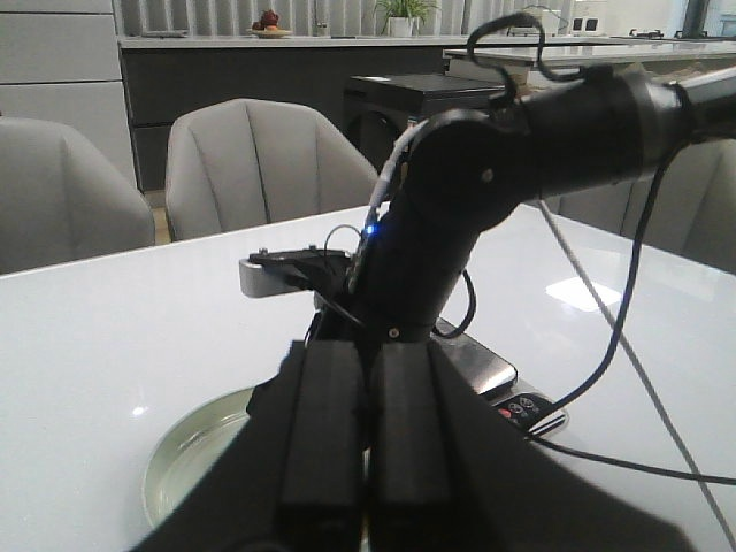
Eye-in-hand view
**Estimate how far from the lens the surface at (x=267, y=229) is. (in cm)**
Approximately 97.4 centimetres.

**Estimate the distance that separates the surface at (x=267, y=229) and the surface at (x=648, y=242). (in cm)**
Approximately 80.3 centimetres.

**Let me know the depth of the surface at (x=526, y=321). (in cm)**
Approximately 69.6 centimetres.

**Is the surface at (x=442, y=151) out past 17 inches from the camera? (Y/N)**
N.

